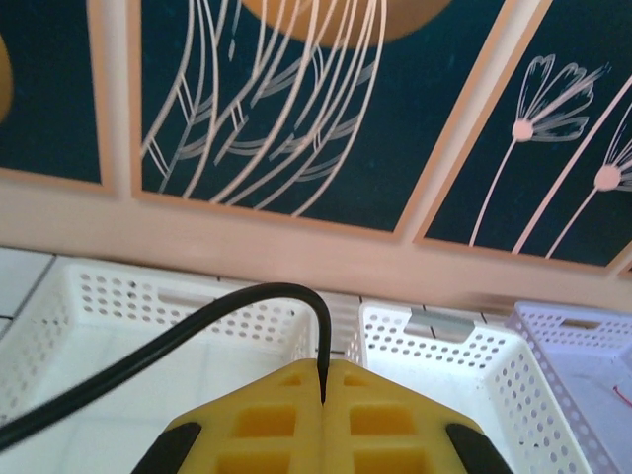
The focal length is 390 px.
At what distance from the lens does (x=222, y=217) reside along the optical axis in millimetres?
467

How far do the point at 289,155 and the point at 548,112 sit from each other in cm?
28.2

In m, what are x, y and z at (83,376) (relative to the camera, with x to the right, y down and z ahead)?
(-0.222, 0.132, 0.371)

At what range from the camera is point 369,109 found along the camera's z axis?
15.69 inches

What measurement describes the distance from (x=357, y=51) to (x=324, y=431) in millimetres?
366

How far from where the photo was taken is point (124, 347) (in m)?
0.405

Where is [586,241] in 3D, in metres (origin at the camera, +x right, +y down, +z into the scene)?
(0.382, 0.003, 0.543)

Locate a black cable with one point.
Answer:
(197,326)

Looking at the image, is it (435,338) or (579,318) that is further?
(579,318)

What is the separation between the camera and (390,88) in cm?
38.6

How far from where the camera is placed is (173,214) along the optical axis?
45.8cm

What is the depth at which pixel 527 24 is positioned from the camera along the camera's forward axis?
359 millimetres

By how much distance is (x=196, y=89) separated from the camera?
37.2 cm

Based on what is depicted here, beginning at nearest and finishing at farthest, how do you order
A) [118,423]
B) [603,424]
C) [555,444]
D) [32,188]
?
1. [118,423]
2. [555,444]
3. [32,188]
4. [603,424]

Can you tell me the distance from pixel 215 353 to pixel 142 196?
194mm

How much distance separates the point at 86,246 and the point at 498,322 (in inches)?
23.21

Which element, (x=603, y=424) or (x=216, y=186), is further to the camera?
(x=603, y=424)

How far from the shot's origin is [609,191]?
1.611 ft
